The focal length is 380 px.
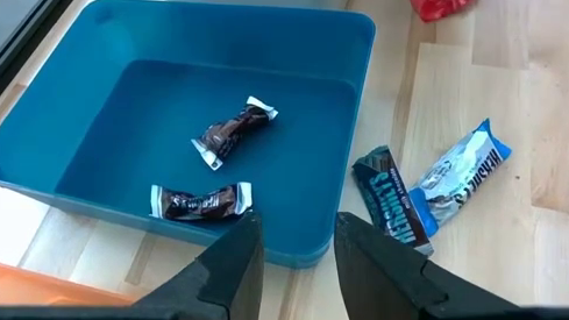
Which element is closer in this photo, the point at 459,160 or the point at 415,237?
the point at 415,237

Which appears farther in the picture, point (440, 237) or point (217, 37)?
point (217, 37)

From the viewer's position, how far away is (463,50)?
0.335 metres

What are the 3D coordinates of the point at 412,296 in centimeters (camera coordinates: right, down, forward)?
(2.1, 2.2, 6.3)

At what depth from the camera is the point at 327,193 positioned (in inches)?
11.17

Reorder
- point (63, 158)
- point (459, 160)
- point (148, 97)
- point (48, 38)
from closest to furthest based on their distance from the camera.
point (459, 160)
point (63, 158)
point (148, 97)
point (48, 38)

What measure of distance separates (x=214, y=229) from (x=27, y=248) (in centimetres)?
15.5

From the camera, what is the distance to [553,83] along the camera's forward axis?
1.012ft

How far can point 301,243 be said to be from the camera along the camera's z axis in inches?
10.50

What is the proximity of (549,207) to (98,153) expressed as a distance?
35.2 centimetres

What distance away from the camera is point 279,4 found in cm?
32.3

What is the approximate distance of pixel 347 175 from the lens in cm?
29.0

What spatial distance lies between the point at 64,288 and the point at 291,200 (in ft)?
0.517

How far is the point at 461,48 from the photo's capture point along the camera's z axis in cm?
33.7

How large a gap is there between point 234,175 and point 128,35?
180 millimetres

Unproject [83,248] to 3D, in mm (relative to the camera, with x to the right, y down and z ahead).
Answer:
(-156, 69, 283)

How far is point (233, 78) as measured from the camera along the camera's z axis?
13.80 inches

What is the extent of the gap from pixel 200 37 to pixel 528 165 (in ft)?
0.922

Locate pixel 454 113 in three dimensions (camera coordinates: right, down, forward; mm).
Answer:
(134, -37, 306)

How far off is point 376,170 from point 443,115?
0.083 m

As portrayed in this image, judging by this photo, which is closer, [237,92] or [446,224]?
[446,224]

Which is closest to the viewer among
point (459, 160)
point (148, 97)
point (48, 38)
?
point (459, 160)

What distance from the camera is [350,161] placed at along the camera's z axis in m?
0.295
